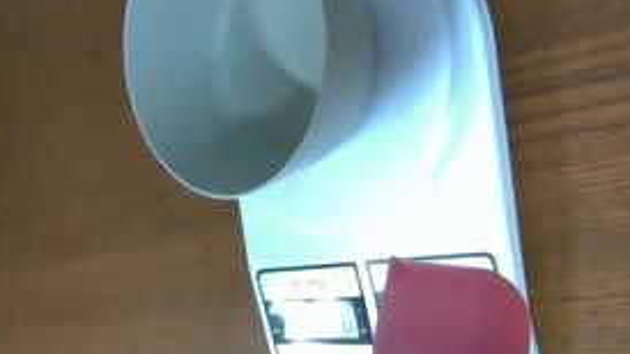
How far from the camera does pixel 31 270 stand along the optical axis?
594 millimetres

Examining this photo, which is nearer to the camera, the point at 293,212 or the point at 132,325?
the point at 293,212

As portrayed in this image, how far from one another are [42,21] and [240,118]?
0.262 m

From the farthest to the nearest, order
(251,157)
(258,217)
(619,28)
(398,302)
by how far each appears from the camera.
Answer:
(258,217)
(251,157)
(619,28)
(398,302)

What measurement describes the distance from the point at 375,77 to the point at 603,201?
10.6 centimetres

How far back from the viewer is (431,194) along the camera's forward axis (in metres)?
0.320

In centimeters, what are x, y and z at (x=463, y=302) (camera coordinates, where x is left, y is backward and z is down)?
(-2.3, -11.4, 2.0)

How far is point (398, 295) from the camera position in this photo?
0.378 ft

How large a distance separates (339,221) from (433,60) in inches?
3.56

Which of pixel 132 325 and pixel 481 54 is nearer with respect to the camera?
pixel 481 54

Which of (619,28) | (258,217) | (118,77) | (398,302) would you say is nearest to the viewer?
(398,302)

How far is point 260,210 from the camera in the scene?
38.8 centimetres

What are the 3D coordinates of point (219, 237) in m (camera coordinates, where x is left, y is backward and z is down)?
(0.056, -0.448, 0.037)

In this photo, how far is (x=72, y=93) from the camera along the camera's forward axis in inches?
21.09

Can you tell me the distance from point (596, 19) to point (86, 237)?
382mm

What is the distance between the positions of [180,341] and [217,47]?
0.205 meters

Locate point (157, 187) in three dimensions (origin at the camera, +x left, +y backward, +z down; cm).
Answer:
(9.8, -48.2, 0.8)

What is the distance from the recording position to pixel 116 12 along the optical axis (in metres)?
0.497

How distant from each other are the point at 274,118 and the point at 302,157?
0.215 ft

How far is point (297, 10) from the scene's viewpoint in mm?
338

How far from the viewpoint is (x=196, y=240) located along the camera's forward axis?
0.462 meters

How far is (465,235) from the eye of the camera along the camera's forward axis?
0.312m

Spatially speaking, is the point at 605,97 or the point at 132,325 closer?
the point at 605,97
